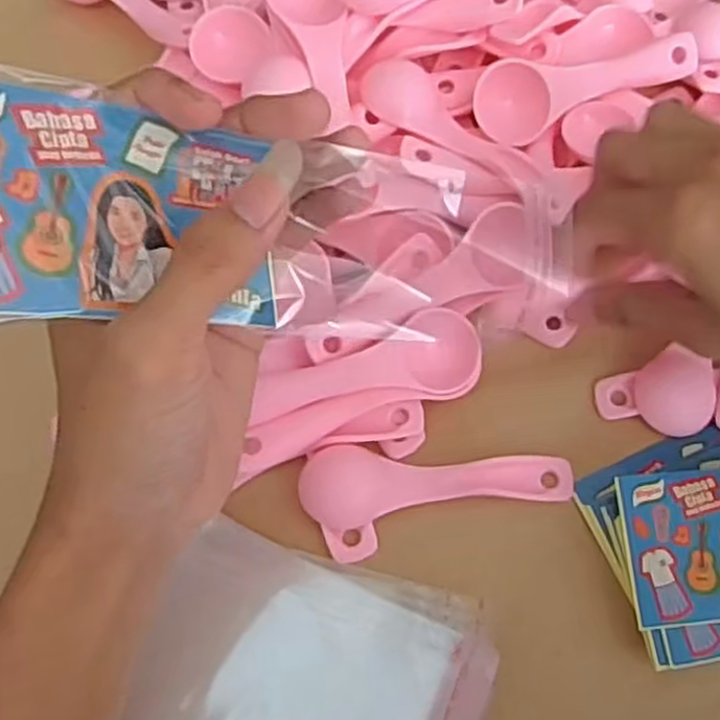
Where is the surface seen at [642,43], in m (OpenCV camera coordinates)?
(0.137, -0.151, 0.373)

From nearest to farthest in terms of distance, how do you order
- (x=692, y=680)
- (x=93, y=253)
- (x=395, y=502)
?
1. (x=93, y=253)
2. (x=692, y=680)
3. (x=395, y=502)

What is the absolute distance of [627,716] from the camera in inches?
10.86

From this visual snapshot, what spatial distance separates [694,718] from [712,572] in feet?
0.187

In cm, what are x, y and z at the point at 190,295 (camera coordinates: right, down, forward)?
(-4.3, -1.6, 22.3)

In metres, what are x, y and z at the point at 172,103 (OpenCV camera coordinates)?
(-0.048, -0.068, 0.233)

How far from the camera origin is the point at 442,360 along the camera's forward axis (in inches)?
13.27

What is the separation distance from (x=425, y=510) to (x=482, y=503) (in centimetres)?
2.4

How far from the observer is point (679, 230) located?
25.0 centimetres

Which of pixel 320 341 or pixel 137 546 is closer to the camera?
pixel 137 546

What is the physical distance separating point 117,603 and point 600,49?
0.316m

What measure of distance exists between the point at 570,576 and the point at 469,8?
0.854ft

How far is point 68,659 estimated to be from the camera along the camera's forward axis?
0.832ft

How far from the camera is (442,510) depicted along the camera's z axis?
326 millimetres

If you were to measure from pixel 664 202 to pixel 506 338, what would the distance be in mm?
114

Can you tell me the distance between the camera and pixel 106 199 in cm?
24.0

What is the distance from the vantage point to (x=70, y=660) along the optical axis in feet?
0.833

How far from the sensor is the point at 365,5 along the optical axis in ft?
1.220

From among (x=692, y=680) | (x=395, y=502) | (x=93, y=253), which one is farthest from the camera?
(x=395, y=502)

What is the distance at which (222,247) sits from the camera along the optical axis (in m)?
0.223

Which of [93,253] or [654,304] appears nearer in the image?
[93,253]

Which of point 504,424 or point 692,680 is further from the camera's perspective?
point 504,424

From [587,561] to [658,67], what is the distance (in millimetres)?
238
